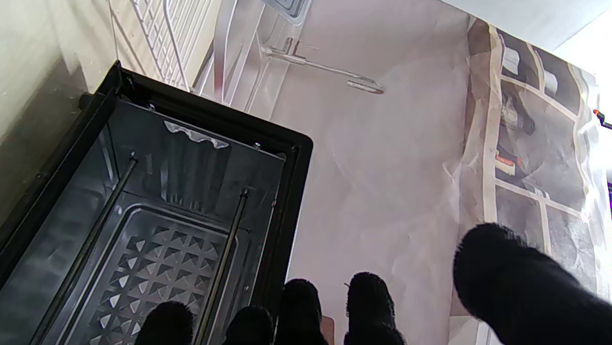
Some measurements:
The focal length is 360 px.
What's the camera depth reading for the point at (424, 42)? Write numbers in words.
ninety-three centimetres
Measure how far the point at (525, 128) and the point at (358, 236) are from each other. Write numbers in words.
fifty-five centimetres
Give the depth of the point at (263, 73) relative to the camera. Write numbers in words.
seventy-nine centimetres
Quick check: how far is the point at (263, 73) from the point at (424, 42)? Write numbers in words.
forty-four centimetres
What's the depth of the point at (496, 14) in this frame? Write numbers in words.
one hundred six centimetres
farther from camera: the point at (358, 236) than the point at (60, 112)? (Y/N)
Y
